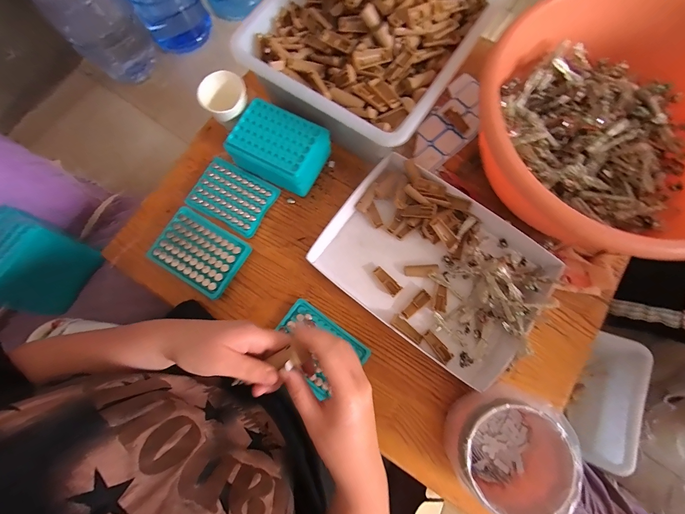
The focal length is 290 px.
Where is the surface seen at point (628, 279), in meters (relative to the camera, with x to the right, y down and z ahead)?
(0.690, 0.055, 0.704)

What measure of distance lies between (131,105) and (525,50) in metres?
1.478

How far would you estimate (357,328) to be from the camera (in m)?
0.429

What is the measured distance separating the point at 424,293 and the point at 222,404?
291mm

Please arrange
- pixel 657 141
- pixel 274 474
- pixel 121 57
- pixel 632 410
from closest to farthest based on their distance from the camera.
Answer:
pixel 274 474, pixel 657 141, pixel 632 410, pixel 121 57

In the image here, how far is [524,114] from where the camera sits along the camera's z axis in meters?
0.429

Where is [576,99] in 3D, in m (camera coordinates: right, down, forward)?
(0.342, -0.230, 0.427)

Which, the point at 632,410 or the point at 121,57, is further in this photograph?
the point at 121,57

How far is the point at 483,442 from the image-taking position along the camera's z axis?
366 mm

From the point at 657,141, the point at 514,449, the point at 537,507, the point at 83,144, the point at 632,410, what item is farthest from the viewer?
the point at 83,144

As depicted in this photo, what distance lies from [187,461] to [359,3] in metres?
0.539

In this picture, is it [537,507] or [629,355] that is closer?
[537,507]

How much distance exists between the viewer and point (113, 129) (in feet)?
4.149

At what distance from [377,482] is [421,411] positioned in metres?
0.152

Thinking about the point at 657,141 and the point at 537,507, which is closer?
the point at 537,507

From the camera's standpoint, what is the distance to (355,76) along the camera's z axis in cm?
39.2

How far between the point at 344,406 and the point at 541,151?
42.0 cm

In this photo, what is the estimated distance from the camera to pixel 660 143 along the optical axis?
41.8 centimetres

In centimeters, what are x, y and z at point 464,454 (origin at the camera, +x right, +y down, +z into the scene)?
(13.2, 21.3, 31.6)

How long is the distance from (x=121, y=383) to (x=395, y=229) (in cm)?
37.2

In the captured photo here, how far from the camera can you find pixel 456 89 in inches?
19.93

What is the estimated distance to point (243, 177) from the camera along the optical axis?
480 millimetres

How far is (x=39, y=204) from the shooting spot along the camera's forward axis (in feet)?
1.710
